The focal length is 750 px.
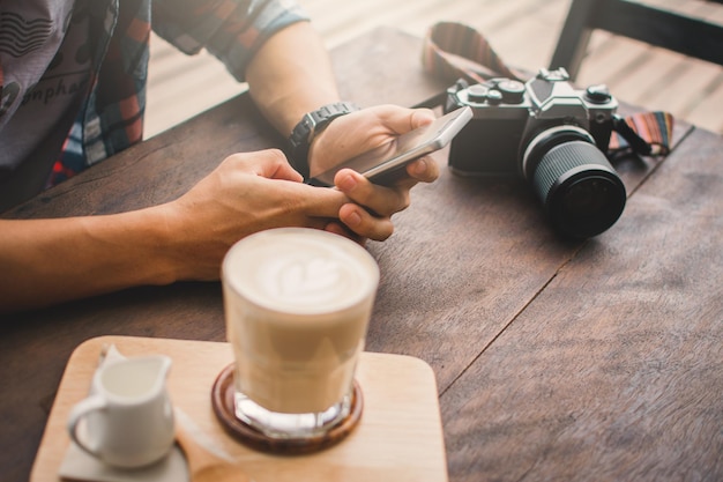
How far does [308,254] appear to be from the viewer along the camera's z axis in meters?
0.55

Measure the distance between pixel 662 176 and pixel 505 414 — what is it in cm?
53

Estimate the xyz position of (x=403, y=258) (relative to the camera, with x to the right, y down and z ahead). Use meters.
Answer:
(0.05, 0.02, 0.83)

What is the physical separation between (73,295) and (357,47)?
0.72 meters

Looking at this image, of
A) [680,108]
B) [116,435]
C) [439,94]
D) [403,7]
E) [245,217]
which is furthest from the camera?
[403,7]

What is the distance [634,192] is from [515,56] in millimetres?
1927

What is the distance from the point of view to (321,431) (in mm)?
578

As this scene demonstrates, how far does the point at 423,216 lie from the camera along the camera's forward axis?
2.95ft

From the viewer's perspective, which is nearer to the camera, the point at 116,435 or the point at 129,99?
the point at 116,435

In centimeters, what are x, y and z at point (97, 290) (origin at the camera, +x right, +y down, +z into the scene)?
(-25, 5, 71)

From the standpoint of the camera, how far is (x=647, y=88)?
2717 millimetres

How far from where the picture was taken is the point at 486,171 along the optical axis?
3.24ft

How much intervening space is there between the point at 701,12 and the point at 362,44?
2.67 metres

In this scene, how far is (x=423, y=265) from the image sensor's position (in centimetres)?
82

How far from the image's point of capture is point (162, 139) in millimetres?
970

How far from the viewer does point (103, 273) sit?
709mm

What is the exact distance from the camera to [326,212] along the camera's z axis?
2.56ft

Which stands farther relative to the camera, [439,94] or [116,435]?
[439,94]

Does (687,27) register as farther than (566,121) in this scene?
Yes

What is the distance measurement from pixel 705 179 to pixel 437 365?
22.1 inches

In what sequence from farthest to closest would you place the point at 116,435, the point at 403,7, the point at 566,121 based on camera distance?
the point at 403,7 → the point at 566,121 → the point at 116,435

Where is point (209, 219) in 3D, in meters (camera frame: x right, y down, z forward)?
(-0.15, -0.02, 0.75)

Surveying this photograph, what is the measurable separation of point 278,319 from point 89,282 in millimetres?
293
